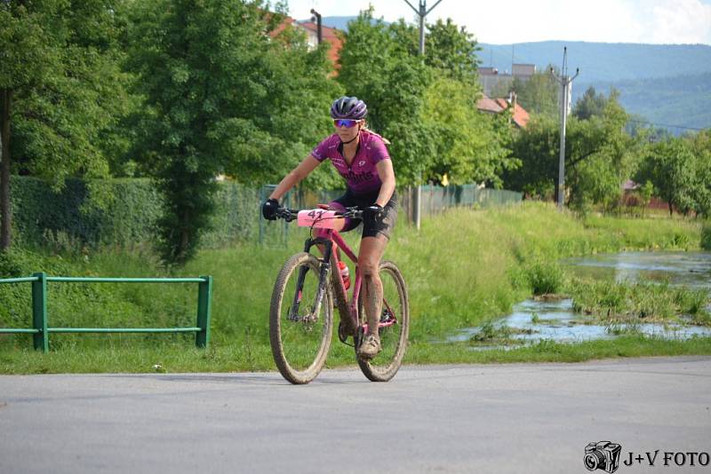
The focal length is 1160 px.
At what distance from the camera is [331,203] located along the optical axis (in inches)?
344

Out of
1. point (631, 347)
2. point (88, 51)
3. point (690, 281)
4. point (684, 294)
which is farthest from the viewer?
point (690, 281)

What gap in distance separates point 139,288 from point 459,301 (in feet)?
23.8

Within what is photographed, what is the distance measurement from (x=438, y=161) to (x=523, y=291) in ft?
69.8

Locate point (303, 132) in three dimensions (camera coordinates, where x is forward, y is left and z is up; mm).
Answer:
(22734, 1017, 2042)

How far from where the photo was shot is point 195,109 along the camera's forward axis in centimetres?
2208

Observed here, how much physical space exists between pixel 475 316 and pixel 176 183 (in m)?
6.67

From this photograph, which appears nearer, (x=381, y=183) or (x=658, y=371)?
(x=381, y=183)

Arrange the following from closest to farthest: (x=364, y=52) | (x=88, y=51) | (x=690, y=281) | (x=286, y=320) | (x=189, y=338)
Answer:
(x=286, y=320)
(x=189, y=338)
(x=88, y=51)
(x=690, y=281)
(x=364, y=52)

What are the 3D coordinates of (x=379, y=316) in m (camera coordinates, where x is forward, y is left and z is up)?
(8.85, -0.18, -0.61)

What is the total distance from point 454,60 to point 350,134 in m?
62.7

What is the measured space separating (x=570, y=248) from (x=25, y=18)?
3326 centimetres

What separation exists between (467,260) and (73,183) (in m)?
11.1

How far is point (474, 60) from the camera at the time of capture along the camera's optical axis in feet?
233

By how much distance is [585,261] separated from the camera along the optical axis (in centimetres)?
4350

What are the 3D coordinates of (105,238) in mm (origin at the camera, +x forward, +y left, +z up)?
(24125, 5192, -28)

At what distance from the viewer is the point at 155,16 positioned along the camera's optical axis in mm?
22344

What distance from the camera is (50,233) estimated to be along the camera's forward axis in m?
22.2

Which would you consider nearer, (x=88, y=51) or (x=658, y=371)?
(x=658, y=371)

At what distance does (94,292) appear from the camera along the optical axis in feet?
65.9

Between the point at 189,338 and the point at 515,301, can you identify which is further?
the point at 515,301

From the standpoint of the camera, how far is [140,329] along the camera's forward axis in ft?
42.1

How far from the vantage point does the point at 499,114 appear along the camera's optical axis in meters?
68.6
